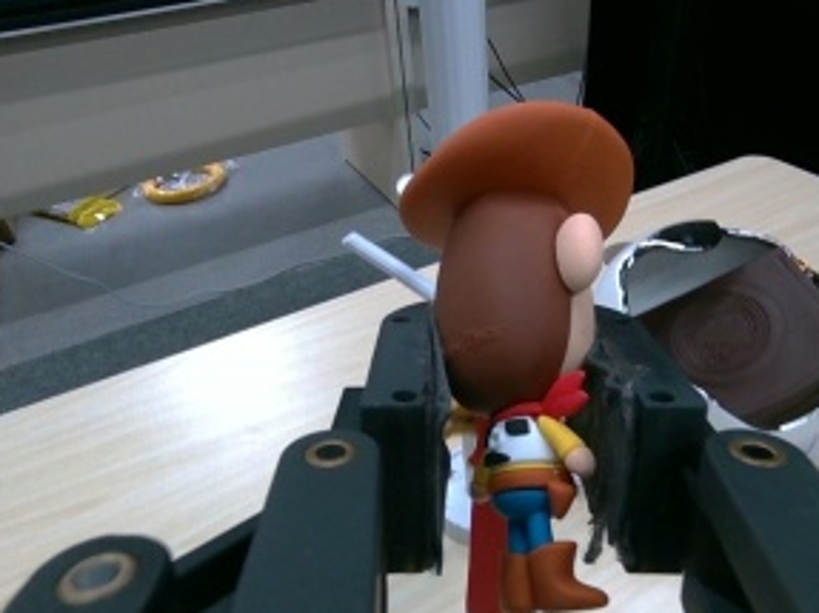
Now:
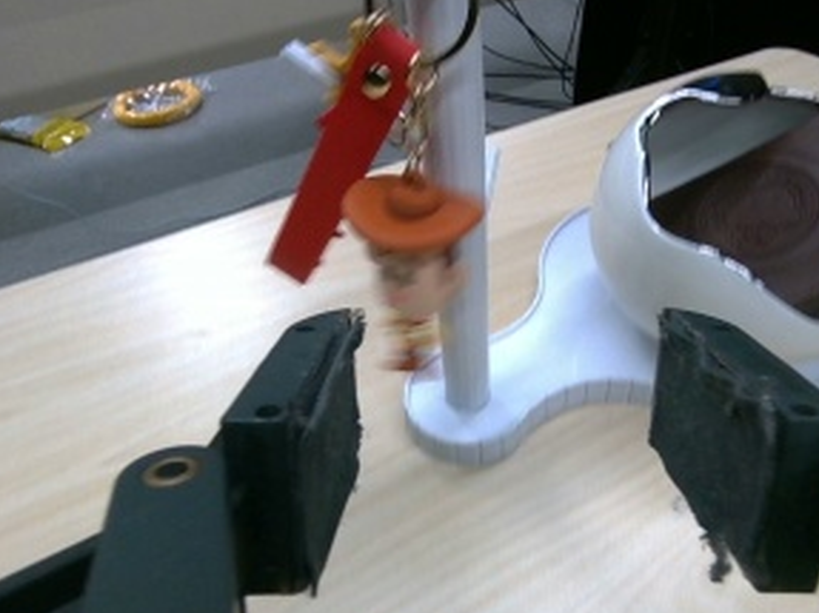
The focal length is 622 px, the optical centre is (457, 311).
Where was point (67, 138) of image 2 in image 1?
[99, 215]
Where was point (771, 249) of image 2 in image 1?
[732, 365]
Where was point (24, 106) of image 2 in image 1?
[67, 194]
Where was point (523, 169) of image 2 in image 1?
hidden
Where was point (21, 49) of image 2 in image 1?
[68, 143]
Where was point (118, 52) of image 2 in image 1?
[155, 143]
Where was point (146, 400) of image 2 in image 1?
[212, 490]
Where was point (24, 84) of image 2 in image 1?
[69, 173]
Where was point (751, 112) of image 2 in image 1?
[711, 253]
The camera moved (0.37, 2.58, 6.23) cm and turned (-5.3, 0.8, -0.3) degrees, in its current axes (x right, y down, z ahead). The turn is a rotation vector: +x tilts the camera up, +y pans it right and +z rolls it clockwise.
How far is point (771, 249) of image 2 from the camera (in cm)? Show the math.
Same point in image 1: (732, 365)
Lens distortion: small
Without the rotation = (732, 365) rotated by (5.3, -0.8, 0.3) degrees = (721, 309)
Disparity in y = 309 - 249 = 60 px
Pixels from centre = 309 - 311 = -2 px
Depth = (focal length · move down - pixels from centre · move ahead) / disparity = (622 · 2.58 - (-2) · 6.23) / 60 = (1604.76 - (-12.46)) / 60 = 1617.22 / 60 = 27.0 cm
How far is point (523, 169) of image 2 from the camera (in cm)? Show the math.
Same point in image 1: hidden, so can't triangulate
Depth by eye ≈ 45.2 cm
